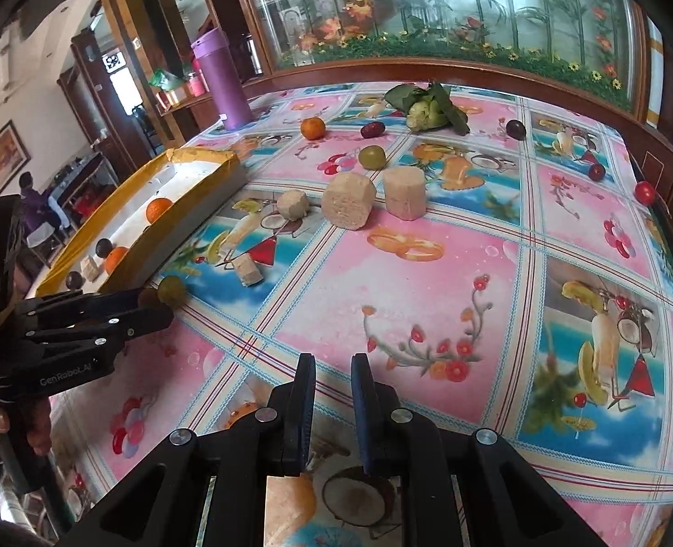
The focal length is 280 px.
Q: Estimate the camera's range to the surface at (135,111). (Unit: cm)
A: 292.9
Q: Report the depth value at the surface at (103,190). (Unit: cm)
A: 291.0
Q: Does the kiwi near (148,297) lie beyond 40 cm of the camera?
A: No.
